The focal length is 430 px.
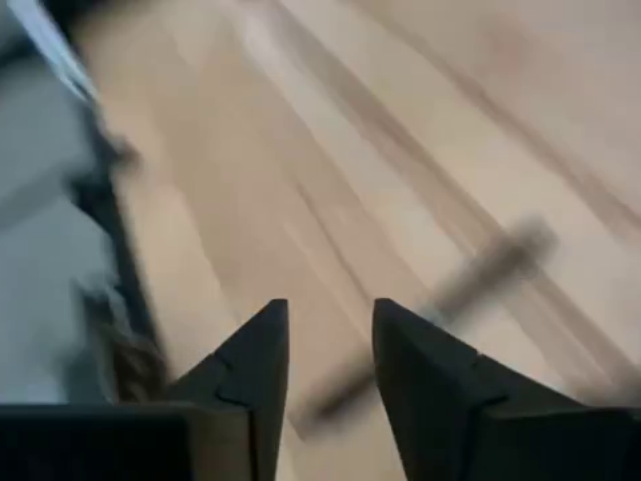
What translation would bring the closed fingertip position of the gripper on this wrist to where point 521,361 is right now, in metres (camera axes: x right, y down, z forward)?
(0.083, 0.032, 0.078)

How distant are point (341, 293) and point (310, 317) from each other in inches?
0.80

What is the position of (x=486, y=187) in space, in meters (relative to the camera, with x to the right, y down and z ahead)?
(0.086, -0.027, 0.231)

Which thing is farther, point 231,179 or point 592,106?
point 231,179

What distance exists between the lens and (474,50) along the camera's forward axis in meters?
0.28

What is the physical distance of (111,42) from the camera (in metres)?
0.44

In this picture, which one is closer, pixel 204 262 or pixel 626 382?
pixel 626 382

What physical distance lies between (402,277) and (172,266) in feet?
0.47

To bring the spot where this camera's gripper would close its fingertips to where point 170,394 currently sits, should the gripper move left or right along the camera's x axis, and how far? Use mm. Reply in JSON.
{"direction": "left", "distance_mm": 23}

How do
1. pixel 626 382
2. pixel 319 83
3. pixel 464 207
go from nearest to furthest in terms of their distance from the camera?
pixel 626 382
pixel 464 207
pixel 319 83

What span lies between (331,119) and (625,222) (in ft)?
0.56

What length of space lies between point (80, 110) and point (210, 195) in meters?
0.21

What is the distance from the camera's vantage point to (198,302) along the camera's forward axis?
0.25 m

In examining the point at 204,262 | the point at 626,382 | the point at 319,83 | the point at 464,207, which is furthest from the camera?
the point at 319,83

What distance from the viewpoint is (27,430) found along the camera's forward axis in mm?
33

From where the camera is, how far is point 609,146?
0.728 ft

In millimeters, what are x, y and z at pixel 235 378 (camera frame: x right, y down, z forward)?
(-13, 21, 64)

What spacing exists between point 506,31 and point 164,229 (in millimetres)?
255

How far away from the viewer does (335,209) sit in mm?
252

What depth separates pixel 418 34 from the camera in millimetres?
300

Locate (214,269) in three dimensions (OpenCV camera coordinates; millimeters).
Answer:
(-65, 18, 258)

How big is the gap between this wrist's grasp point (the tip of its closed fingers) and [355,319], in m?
0.11

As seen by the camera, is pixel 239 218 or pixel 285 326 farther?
pixel 239 218

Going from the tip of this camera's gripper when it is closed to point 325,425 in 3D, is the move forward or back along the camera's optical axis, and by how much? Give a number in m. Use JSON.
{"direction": "forward", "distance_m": 0.087}

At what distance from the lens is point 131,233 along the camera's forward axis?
29.4 cm

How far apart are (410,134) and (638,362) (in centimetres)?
15.7

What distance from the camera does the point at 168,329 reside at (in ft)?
0.81
